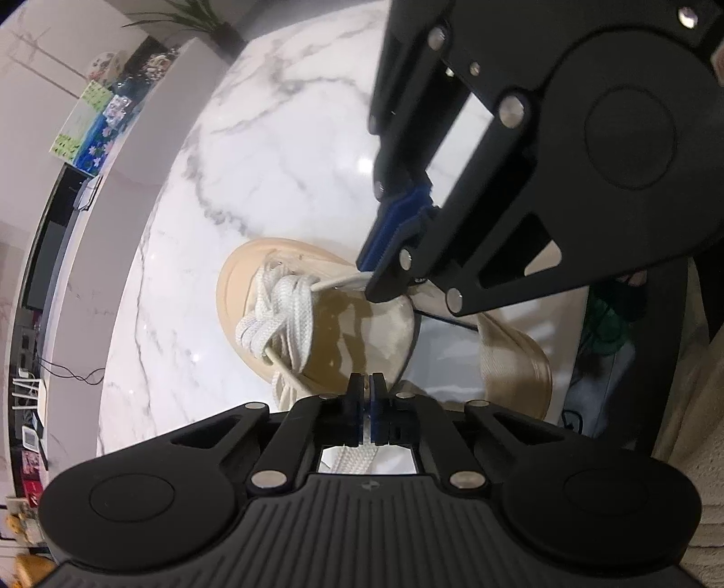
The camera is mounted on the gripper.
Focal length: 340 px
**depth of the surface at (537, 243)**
Depth: 7.5 centimetres.

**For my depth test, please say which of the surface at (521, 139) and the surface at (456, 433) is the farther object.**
the surface at (456, 433)

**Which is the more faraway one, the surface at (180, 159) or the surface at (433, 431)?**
That would be the surface at (180, 159).

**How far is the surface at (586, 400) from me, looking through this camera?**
It's 49.7 centimetres away.

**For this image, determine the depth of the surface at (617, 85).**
Close to 3.8 centimetres.

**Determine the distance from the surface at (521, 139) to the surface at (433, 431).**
Somewhere around 7.7 centimetres.

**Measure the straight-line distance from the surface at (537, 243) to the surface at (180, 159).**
roughly 56.4 centimetres

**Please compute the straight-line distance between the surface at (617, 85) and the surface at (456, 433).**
Approximately 9.0 centimetres.

